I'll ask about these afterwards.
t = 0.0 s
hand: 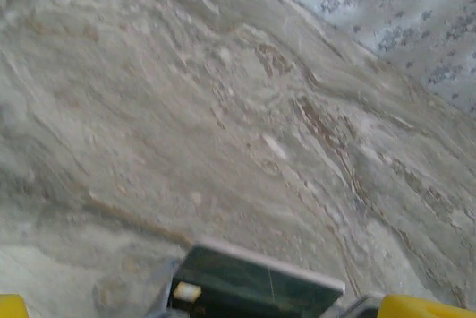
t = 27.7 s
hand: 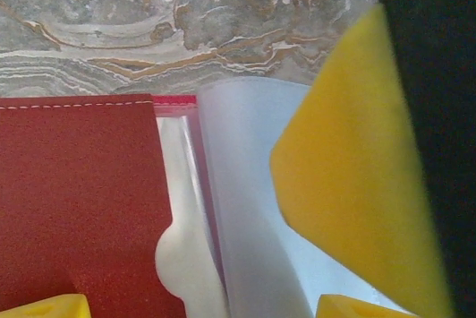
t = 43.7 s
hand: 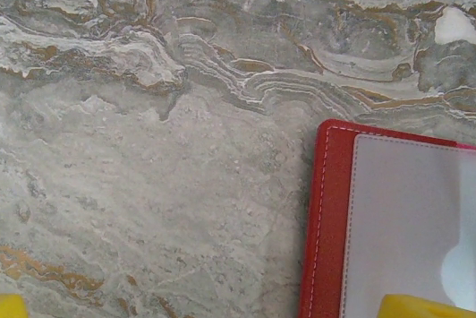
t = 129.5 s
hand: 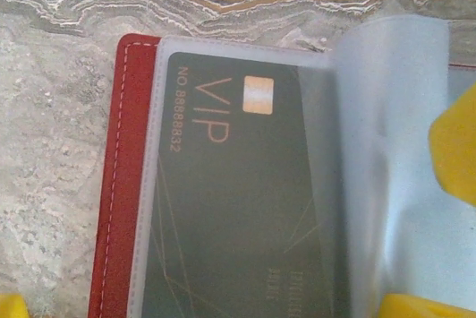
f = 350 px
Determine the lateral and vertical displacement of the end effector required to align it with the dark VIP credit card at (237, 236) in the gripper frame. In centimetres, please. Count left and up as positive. (-0.9, +2.0)
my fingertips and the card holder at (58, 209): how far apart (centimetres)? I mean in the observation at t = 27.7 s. 4.9
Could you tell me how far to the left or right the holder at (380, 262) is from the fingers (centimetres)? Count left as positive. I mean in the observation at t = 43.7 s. -6.8
